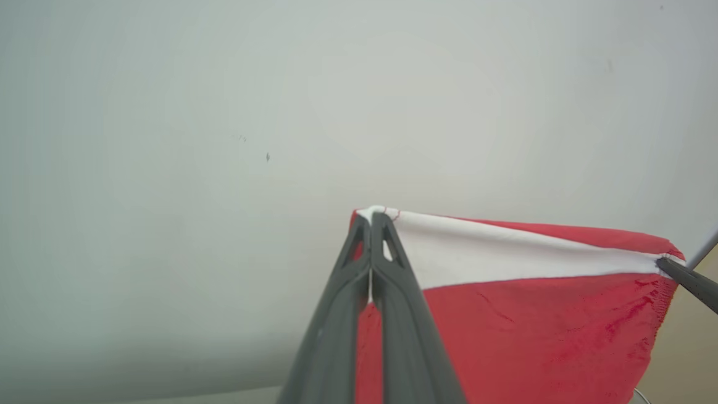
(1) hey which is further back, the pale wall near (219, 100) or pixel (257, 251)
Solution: Pixel (257, 251) lies farther out.
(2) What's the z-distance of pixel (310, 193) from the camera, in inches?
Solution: 13.8 inches.
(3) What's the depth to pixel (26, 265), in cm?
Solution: Somewhere near 29.6 centimeters.
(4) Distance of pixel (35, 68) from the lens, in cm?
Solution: 23.3 centimeters or so.
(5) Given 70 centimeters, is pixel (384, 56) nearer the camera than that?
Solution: Yes
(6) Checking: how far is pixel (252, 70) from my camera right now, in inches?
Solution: That's 11.2 inches.
